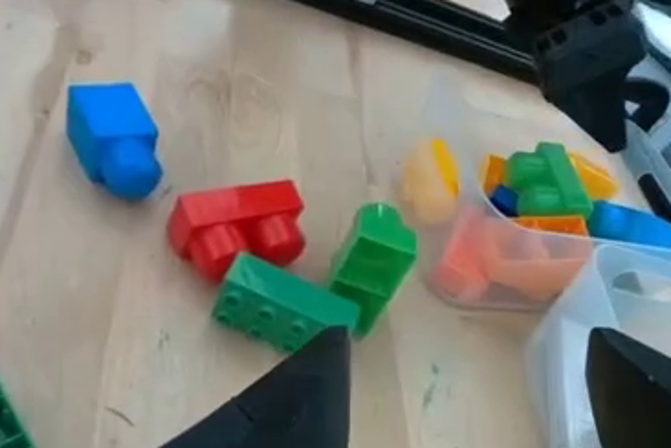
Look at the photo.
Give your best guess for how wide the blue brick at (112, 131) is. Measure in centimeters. 4.3
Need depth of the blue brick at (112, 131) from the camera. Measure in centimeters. 28.7
